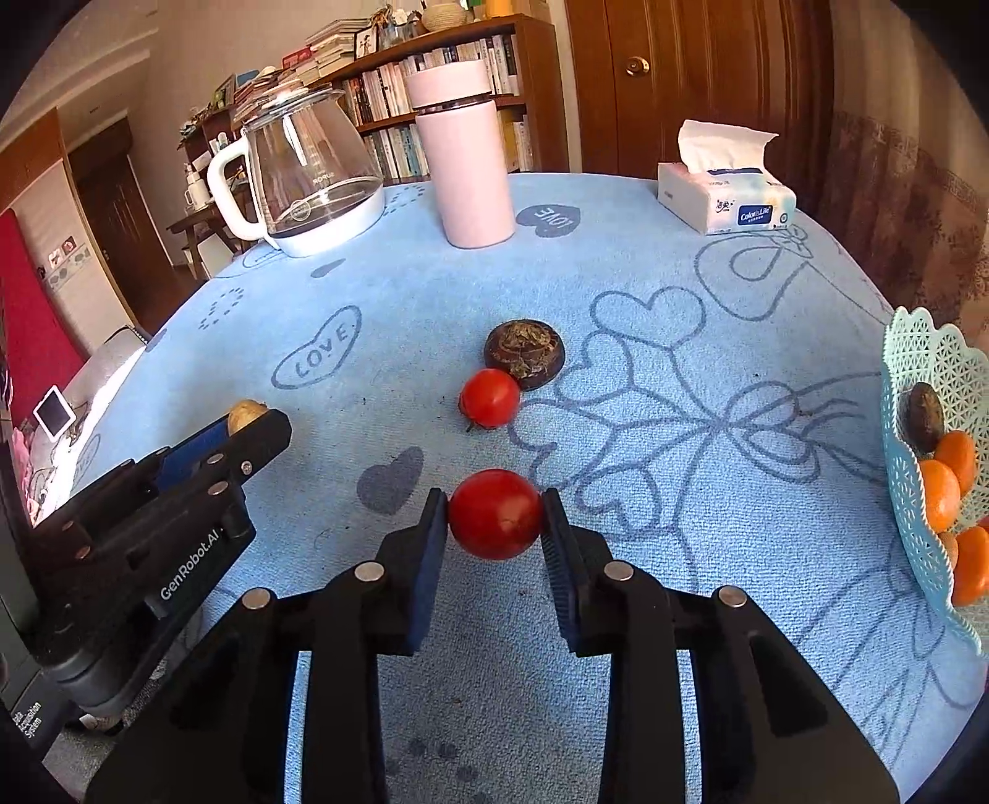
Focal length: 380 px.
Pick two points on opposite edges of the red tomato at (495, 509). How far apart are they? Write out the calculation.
Real size ≈ 2.8 cm
Endpoints: (495, 469), (495, 559)
Apparent size = 559 − 469 = 90 px
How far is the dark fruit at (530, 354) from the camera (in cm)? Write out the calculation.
Real size ≈ 4.0 cm
Endpoints: (494, 329), (557, 372)
Apparent size = √((557 − 494)² + (372 − 329)²) = 76 px
Distance = focal length × real size / apparent size = 380 × 4.0 / 76 = 20.0 cm
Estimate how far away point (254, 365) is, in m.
0.245
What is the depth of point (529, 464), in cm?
16.4
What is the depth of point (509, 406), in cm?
17.1
